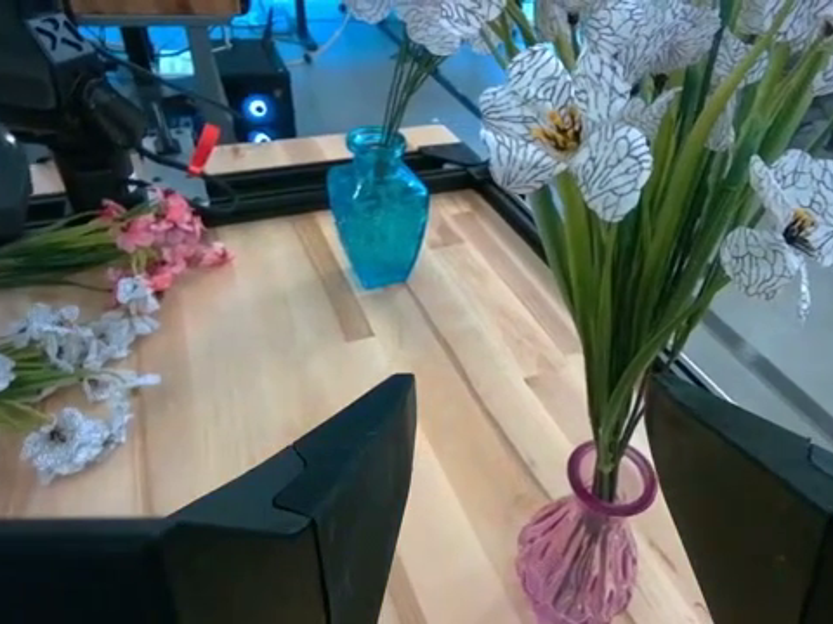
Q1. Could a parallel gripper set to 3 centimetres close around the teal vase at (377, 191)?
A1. No

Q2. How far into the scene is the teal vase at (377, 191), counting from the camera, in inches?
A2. Close to 17.4 inches.

